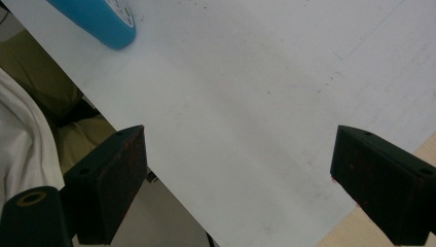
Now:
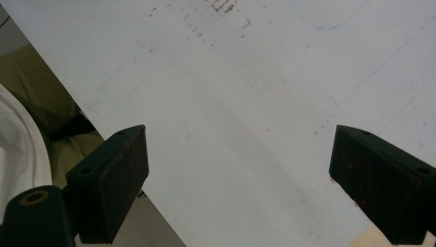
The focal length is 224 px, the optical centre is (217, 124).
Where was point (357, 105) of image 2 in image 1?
[363, 59]
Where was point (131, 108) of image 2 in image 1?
[126, 80]
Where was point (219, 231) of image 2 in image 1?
[223, 197]
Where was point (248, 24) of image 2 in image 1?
out of view
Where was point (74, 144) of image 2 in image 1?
[79, 129]
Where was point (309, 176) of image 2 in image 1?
[313, 137]
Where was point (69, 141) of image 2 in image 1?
[74, 126]
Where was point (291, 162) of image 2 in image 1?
[294, 123]
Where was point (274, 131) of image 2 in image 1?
[274, 92]
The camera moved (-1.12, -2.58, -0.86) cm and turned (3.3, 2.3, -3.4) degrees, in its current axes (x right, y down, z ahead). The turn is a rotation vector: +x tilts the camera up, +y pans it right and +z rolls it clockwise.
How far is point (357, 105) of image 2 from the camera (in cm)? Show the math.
Same point in image 1: (363, 59)
Lens distortion: small
With the camera's turn undone = (363, 59) rotated by (-3.3, -2.3, 3.4) degrees = (352, 82)
Disparity in y = 82 - 105 = -23 px
Pixels from centre = 82 - 124 = -42 px
Depth = (focal length × move down - pixels from centre × move ahead) / disparity = (224 × (-2.58) - (-42) × (-0.86)) / (-23) = (-577.92 - 36.12) / (-23) = -614.04 / (-23) = 26.7 cm
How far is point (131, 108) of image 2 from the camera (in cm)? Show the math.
Same point in image 1: (126, 80)
Lens distortion: small
With the camera's turn undone = (126, 80) rotated by (-3.3, -2.3, 3.4) degrees = (119, 87)
Disparity in y = 87 - 108 = -21 px
Pixels from centre = 87 - 124 = -37 px
Depth = (focal length × move down - pixels from centre × move ahead) / disparity = (224 × (-2.58) - (-37) × (-0.86)) / (-21) = (-577.92 - 31.82) / (-21) = -609.74 / (-21) = 29.0 cm
